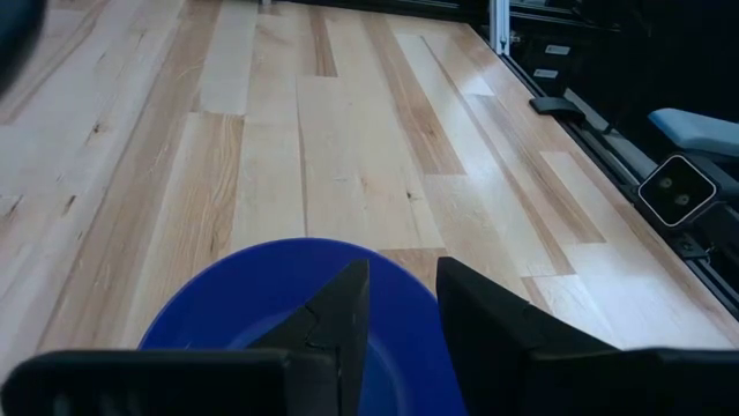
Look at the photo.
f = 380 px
Question: How far is the surface at (141, 377) away from the surface at (244, 312)?
A: 0.142 m B: 0.044 m C: 0.025 m D: 0.079 m
Answer: A

Question: The surface at (538, 166) vs the surface at (456, 299): is the first one nearer the camera?
A: No B: Yes
Answer: A

Question: Calculate the distance from the surface at (700, 179) to the surface at (631, 303).
A: 0.109 m B: 0.057 m C: 0.030 m D: 0.015 m
Answer: A

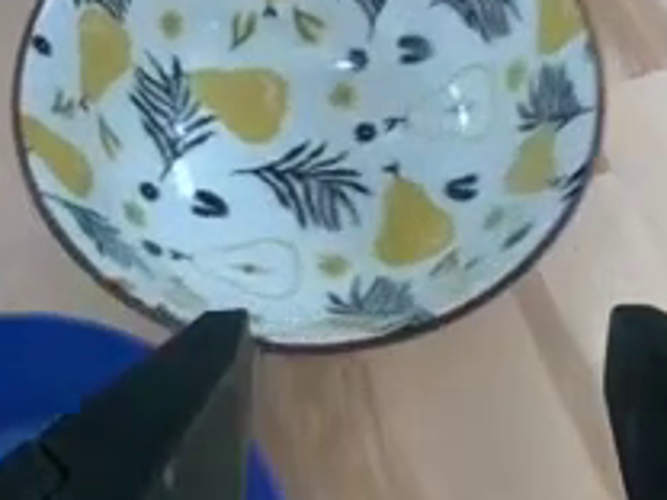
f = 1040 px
Question: How far is the surface at (601, 331) away from the surface at (543, 434)?
A: 0.033 m B: 0.011 m C: 0.019 m D: 0.058 m
Answer: A

Question: The surface at (360, 245) vs the surface at (174, 495): is the first one nearer the camera?
A: Yes B: No
Answer: B

Question: Calculate the distance from the surface at (258, 290) to the surface at (104, 424).
A: 0.113 m B: 0.160 m
Answer: B

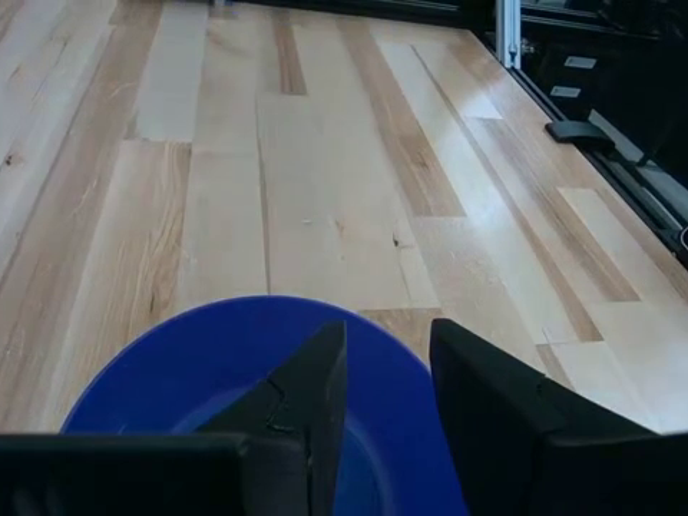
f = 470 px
Question: How far is the surface at (159, 52) away from the surface at (485, 356)?
A: 0.424 m B: 0.247 m
Answer: A

Question: The surface at (485, 356) vs the surface at (607, 293): is the first one nearer the camera?
A: Yes B: No
Answer: A

Question: Calculate the distance from the surface at (664, 271) to the surface at (301, 308).
A: 1.114 m B: 0.256 m C: 2.324 m D: 0.534 m
Answer: B

